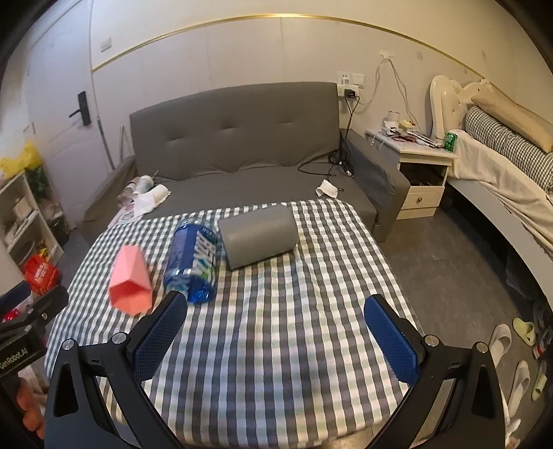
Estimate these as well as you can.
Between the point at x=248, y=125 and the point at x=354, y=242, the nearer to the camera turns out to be the point at x=354, y=242.
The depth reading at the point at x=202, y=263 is 23.7 centimetres.
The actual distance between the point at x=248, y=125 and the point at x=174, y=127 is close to 40.0 centimetres.
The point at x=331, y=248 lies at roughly 32.3 centimetres from the camera.
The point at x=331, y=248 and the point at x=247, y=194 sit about 61.4 centimetres from each other.
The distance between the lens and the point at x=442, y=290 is 76.1 centimetres.
